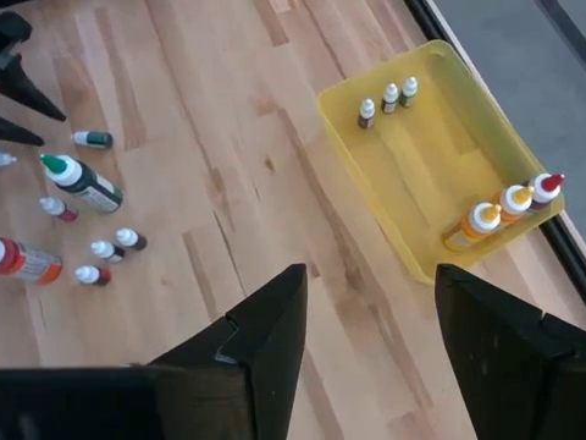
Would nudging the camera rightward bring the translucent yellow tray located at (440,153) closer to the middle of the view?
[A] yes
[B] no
[A]
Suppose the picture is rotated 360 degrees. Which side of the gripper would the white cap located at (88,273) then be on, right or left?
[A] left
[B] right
[A]
